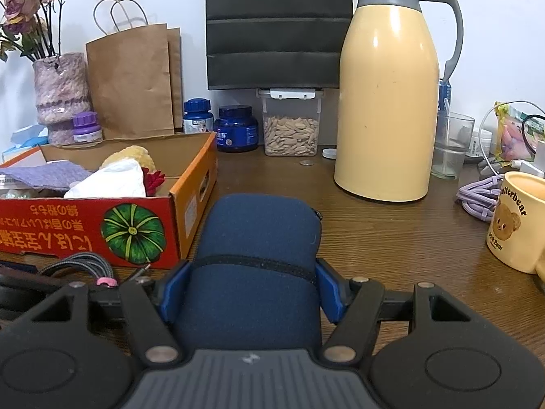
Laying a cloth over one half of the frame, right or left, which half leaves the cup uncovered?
left
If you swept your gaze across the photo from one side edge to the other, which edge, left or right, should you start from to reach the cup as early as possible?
right
